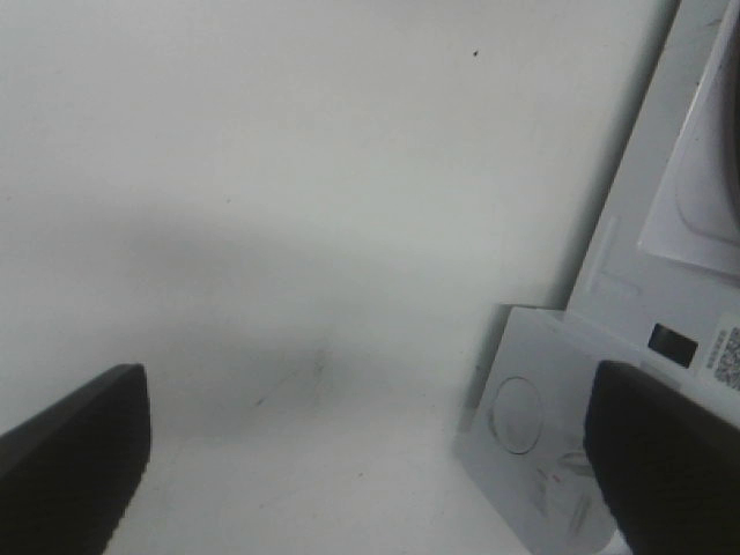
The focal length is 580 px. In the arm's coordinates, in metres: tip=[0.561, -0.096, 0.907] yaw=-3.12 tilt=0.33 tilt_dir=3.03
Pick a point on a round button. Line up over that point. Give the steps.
Round button: pixel (515, 416)
Where the gripper would land: (249, 193)
Gap right in the image ≈ 0.112 m
Gap up in the image ≈ -0.107 m
Image right, in the arm's axes = (cos(yaw), sin(yaw)) = (cos(-3.12), sin(-3.12)) = (-1.000, -0.022)
Image up, in the arm's axes = (-sin(yaw), cos(yaw)) = (0.022, -1.000)
Move = gap right · image right + gap up · image up = 0.112 · (-1.000, -0.022) + (-0.107) · (0.022, -1.000) = (-0.114, 0.105) m
Goal = tip + move = (0.561, -0.096) + (-0.114, 0.105) = (0.447, 0.009) m
Length of the move = √((-0.114)² + 0.105²) = 0.155 m
Lined up before moving (within 0.02 m)? 0.155 ≥ 0.02, so no
